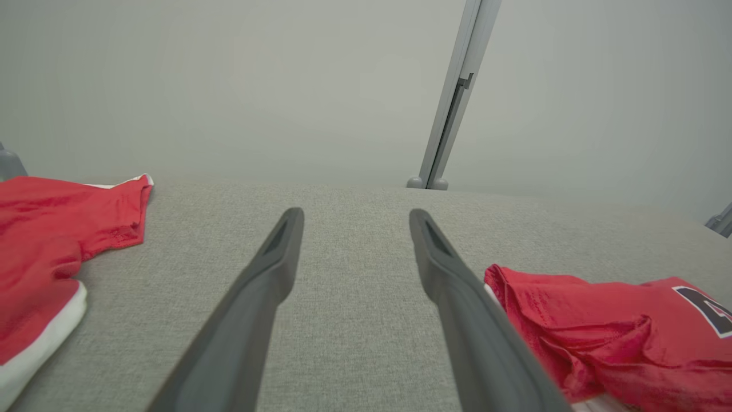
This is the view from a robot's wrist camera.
Query: What's the as-the-crow-flies distance from the spot at pixel column 417, row 388 to the spot at pixel column 207, row 209 in centimeters? Reply in plain English.
Result: It's about 27.3 centimeters.
Query: Which one is closer up, the spot at pixel column 417, row 388 or the spot at pixel column 669, row 270? Reply in plain English.
Result: The spot at pixel column 417, row 388 is nearer the lens.
Query: How far is the spot at pixel column 207, row 209 from me, looking through this camera in centimeters? Reply in plain English.
Result: Roughly 31.2 centimeters.
Query: What is the depth value of the spot at pixel column 103, row 283 in centimeters? Reply in plain English.
Result: It's roughly 21.3 centimeters from the lens.
